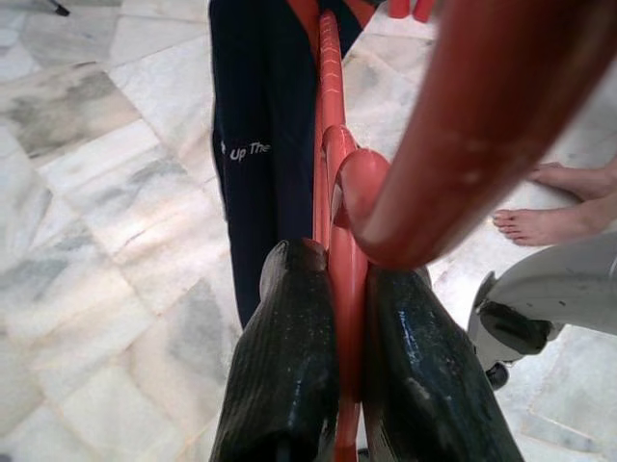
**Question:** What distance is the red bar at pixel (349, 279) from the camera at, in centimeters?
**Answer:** 8 cm

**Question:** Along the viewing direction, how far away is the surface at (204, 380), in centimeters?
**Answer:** 84 cm

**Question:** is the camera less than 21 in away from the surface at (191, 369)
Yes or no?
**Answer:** no

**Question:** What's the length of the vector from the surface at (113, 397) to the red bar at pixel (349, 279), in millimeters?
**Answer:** 934 mm

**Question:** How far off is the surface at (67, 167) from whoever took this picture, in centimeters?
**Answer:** 106 cm

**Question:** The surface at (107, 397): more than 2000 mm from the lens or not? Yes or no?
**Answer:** no

